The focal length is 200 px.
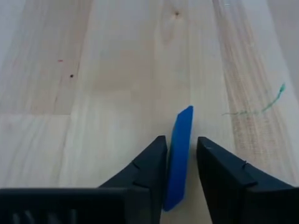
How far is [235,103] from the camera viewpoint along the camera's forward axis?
0.355ft

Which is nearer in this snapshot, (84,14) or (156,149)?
(156,149)

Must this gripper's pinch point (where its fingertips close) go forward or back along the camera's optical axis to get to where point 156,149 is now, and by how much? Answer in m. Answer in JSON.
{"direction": "back", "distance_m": 0.020}

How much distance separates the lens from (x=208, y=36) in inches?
4.90

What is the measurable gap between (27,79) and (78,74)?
26mm

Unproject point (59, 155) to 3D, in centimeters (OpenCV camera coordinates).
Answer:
(-4.2, 2.0, 9.7)

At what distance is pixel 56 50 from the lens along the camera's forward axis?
4.65 inches

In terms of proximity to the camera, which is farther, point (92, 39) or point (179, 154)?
point (92, 39)

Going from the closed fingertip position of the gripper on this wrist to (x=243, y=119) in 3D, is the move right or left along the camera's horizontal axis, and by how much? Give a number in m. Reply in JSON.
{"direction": "right", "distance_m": 0.034}

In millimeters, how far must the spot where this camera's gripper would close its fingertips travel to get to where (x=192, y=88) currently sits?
34

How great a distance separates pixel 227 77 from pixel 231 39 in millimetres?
28

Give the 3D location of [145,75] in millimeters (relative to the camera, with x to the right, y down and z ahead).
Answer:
(-2, -20, 113)

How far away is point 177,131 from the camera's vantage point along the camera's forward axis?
0.089m

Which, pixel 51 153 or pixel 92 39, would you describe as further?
pixel 92 39

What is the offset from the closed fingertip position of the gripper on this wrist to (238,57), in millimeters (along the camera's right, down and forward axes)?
(38, -53, 11)

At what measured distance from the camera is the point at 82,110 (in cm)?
10.5

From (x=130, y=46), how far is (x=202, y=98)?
52 mm

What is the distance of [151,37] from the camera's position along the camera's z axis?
0.123m

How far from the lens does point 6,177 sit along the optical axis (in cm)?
9.3

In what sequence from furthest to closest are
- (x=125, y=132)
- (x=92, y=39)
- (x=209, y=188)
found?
(x=92, y=39), (x=125, y=132), (x=209, y=188)

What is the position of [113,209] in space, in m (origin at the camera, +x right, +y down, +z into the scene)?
(-0.006, 0.017, 0.036)

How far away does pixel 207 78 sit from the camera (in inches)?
4.48

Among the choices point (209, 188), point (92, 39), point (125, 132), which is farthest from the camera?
point (92, 39)

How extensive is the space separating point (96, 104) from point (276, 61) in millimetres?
110

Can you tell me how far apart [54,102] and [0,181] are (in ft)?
0.139

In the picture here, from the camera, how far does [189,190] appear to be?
89 millimetres

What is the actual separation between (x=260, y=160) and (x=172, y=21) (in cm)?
9.7
